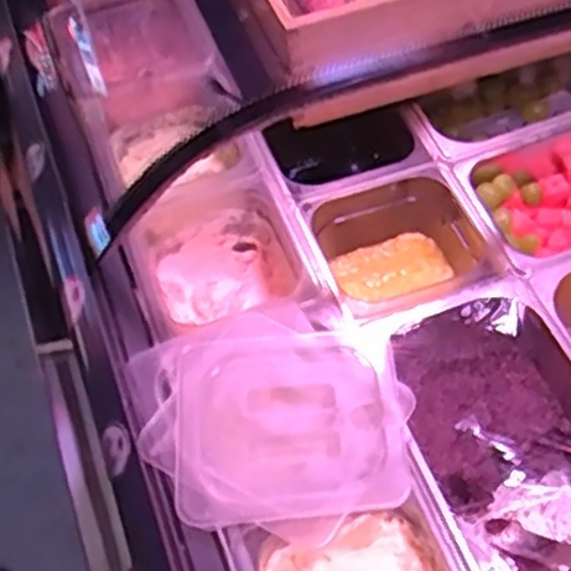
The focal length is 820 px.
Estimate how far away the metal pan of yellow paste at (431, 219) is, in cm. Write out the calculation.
Edges: (346, 304), (498, 253)
Actual size: about 15.9 cm
Size in pixels = sqrt((498 - 346)^2 + (304 - 253)^2) = 160 px
Depth = focal length * actual size / size in pixels = 820 * 15.9 / 160 = 81.5 cm
